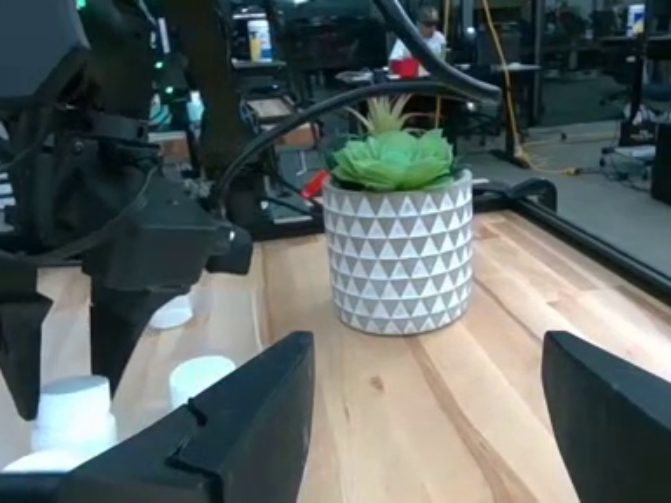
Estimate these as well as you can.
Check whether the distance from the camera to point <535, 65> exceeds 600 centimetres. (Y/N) N
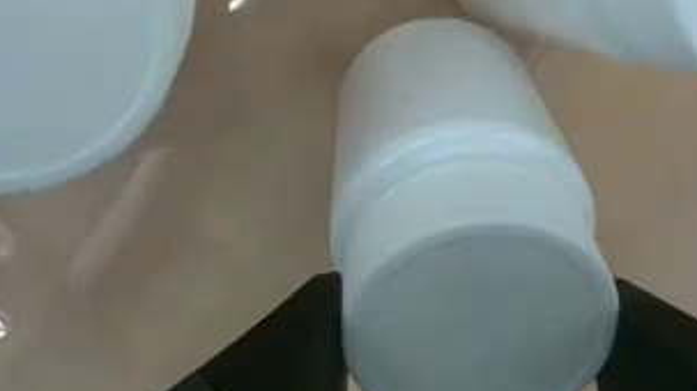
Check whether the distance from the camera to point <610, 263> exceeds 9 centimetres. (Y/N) Y
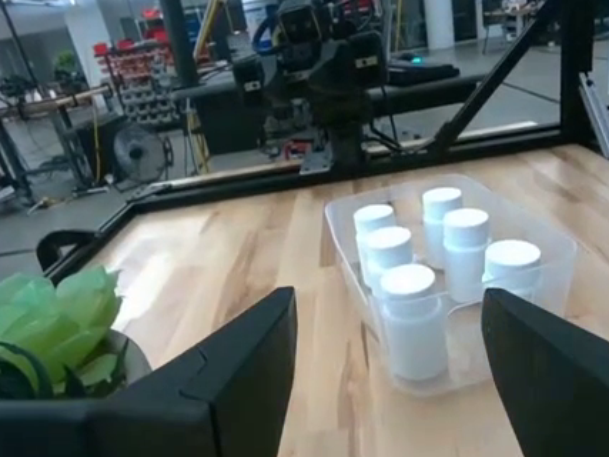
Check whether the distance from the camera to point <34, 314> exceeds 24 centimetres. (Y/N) N
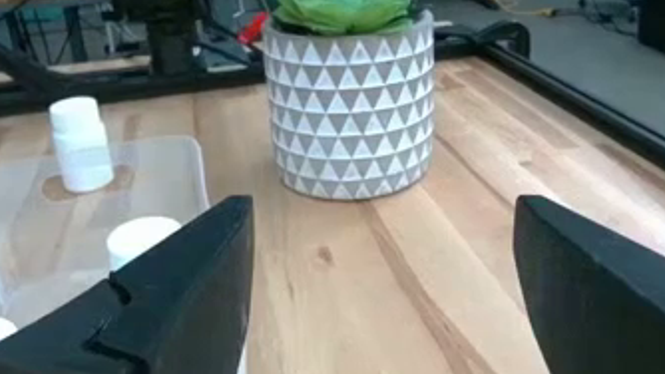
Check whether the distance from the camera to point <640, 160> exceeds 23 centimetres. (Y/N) Y
